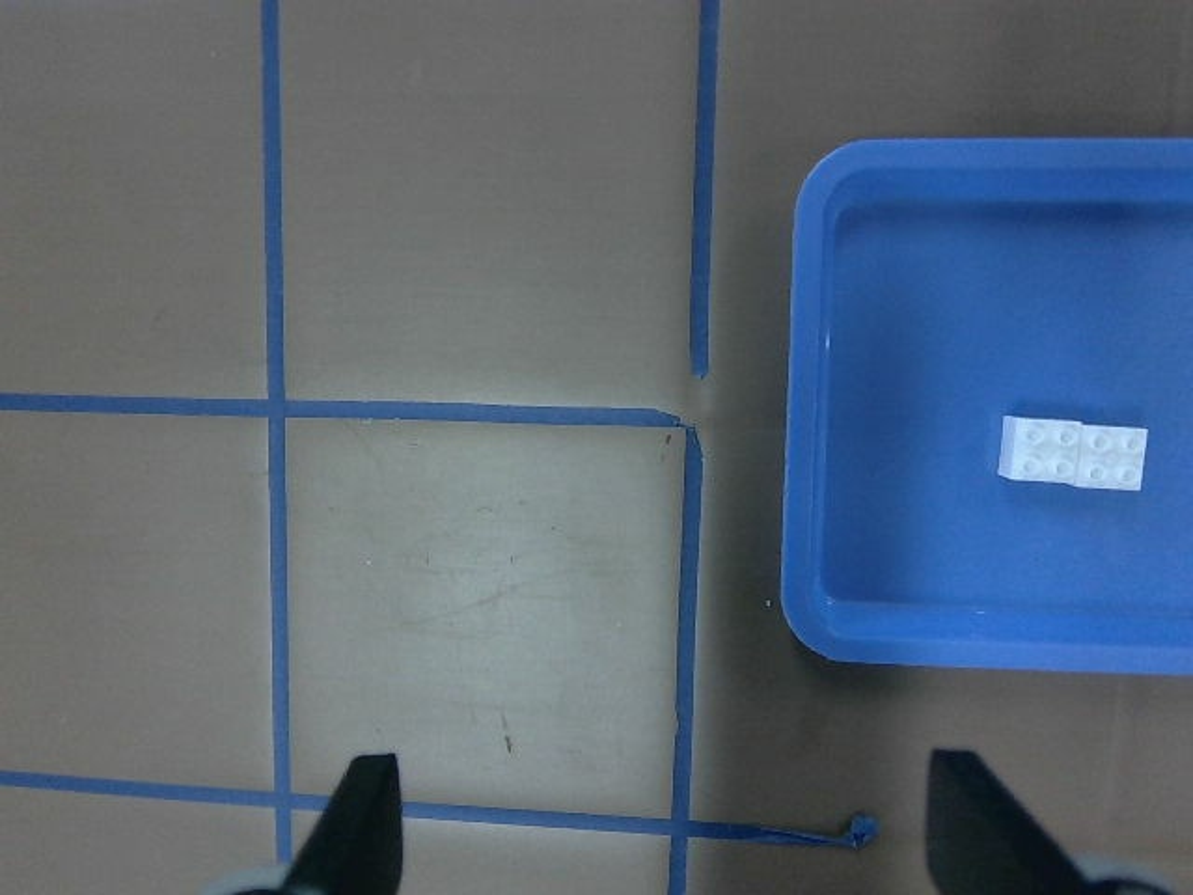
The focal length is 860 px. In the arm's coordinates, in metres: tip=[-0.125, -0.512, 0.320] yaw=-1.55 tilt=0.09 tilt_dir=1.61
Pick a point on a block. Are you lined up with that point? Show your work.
Block: pixel (1041, 448)
Spot straight below the gripper: (678, 489)
Gap right in the image ≈ 0.187 m
Gap up in the image ≈ 0.025 m
Image right, in the arm's axes = (cos(yaw), sin(yaw)) = (cos(-1.55), sin(-1.55)) = (0.021, -1.000)
Image up, in the arm's axes = (-sin(yaw), cos(yaw)) = (1.000, 0.021)
Move = gap right × image right + gap up × image up = 0.187 × (0.021, -1.000) + 0.025 × (1.000, 0.021) = (0.029, -0.186) m
Goal = tip + move = (-0.125, -0.512) + (0.029, -0.186) = (-0.096, -0.698) m
Length of the move = √(0.029² + (-0.186)²) = 0.188 m
Lined up (within 0.02 m)? 0.188 ≥ 0.02, so no
